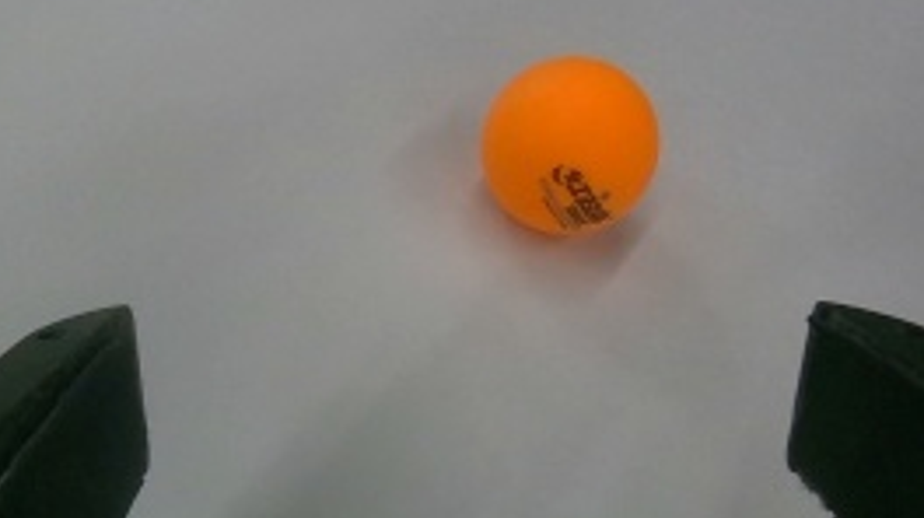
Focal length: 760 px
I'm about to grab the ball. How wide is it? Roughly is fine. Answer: 38 mm
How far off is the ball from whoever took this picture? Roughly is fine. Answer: 158 mm
